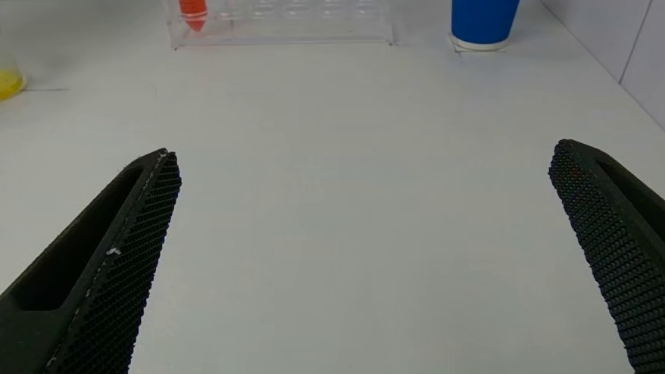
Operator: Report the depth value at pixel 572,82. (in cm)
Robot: Roughly 45.2 cm from the viewpoint.
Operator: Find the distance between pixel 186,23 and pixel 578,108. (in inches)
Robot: They're about 15.6 in apart.
